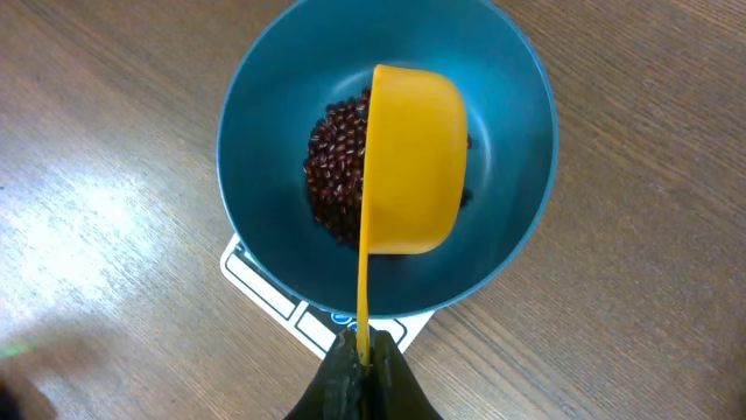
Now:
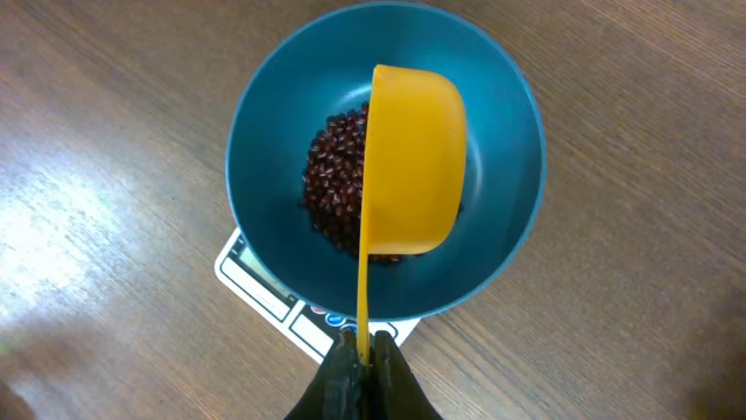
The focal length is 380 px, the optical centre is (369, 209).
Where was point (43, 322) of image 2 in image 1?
[62, 320]
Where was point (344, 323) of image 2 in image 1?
[350, 321]
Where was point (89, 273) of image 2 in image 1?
[102, 272]
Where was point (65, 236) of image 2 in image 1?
[80, 235]
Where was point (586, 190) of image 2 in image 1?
[612, 174]
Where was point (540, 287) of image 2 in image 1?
[562, 281]
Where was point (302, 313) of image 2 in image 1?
[307, 310]
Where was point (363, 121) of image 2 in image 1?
[363, 109]
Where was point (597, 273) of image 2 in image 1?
[626, 265]
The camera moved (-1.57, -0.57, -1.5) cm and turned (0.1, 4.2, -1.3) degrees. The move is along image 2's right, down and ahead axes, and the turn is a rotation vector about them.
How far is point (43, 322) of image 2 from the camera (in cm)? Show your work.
Same point in image 1: (62, 320)
Lens distortion: small
Without the rotation = (62, 320) rotated by (-0.1, -4.2, 1.3) degrees = (10, 320)
Shift in x = 10 - 43 = -33 px
Pixels from centre = 10 - 369 = -359 px
Depth = (focal length * move right - pixels from centre * move ahead) / shift = (380 * (-1.57) - (-359) * (-1.5)) / (-33) = (-596.6 - 538.5) / (-33) = -1135.1 / (-33) = 34.4 cm
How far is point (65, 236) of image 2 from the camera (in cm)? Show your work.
Same point in image 1: (80, 235)
Lens distortion: small
Without the rotation = (80, 235) rotated by (-0.1, -4.2, 1.3) degrees = (33, 230)
Shift in x = 33 - 65 = -32 px
Pixels from centre = 33 - 369 = -336 px
Depth = (focal length * move right - pixels from centre * move ahead) / shift = (380 * (-1.57) - (-336) * (-1.5)) / (-32) = (-596.6 - 504) / (-32) = -1100.6 / (-32) = 34.4 cm
